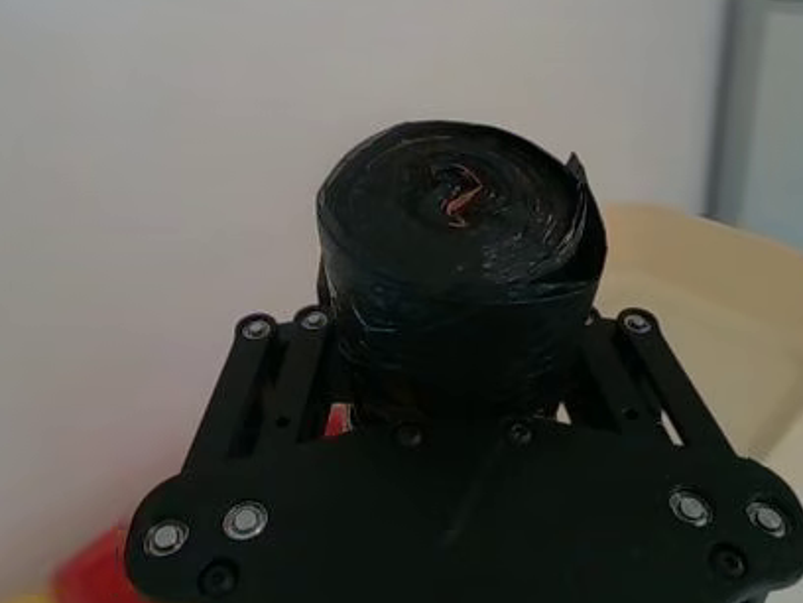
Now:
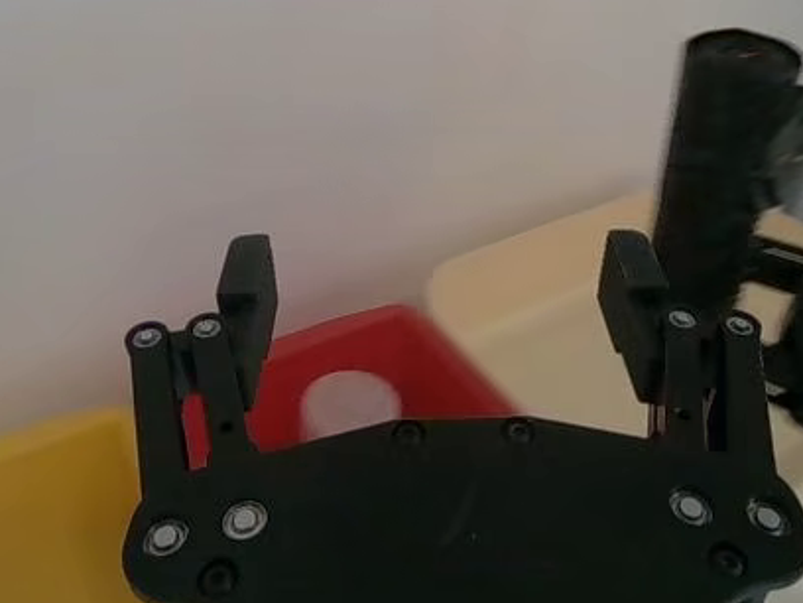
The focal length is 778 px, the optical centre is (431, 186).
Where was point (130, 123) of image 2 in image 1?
[79, 275]
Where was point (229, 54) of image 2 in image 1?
[160, 187]
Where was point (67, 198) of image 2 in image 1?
[34, 361]
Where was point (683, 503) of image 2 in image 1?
on the gripper
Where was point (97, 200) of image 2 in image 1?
[64, 355]
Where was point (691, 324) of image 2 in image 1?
on the gripper
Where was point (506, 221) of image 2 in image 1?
hidden
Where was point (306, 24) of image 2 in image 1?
[229, 141]
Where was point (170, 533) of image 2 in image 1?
on the gripper
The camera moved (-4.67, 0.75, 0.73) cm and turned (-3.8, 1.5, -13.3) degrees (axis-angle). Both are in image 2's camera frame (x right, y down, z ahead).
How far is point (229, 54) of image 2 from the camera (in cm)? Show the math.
Match in image 1: (160, 187)
Lens distortion: small
With the camera's turn undone = (160, 187) rotated by (3.8, -1.5, 13.3) degrees = (149, 70)
Shift in x = 149 − 229 = -80 px
Pixels from centre = 149 − 431 = -282 px
Depth = (focal length × move right − pixels from centre × move ahead) ÷ shift = (778 × (-4.67) − (-282) × 0.73) ÷ (-80) = (-3633.26 − (-205.86)) ÷ (-80) = -3427.4 ÷ (-80) = 42.8 cm
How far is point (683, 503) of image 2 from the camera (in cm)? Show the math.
Match in image 1: it moves with the camera, so can't triangulate
Depth ≈ 11.5 cm
